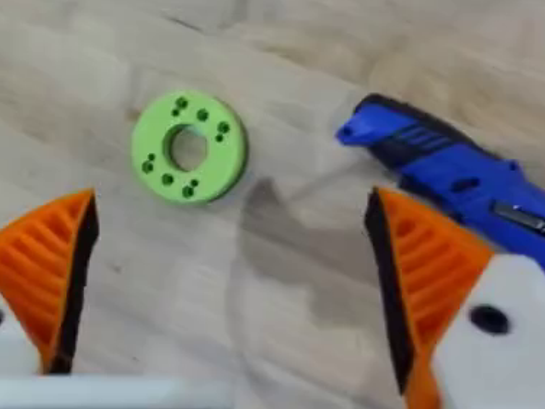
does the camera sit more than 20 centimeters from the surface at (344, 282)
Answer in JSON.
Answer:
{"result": true}
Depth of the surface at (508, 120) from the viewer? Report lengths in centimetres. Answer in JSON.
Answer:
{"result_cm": 39.4}
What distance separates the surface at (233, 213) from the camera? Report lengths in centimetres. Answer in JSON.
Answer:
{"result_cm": 42.1}
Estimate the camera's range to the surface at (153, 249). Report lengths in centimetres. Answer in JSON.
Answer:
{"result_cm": 43.1}
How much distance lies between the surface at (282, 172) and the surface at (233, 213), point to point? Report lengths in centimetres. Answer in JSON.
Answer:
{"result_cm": 5.1}
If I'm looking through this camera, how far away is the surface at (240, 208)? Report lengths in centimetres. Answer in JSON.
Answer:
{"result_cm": 42.0}
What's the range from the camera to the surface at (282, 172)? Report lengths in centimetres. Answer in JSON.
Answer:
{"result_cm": 41.4}
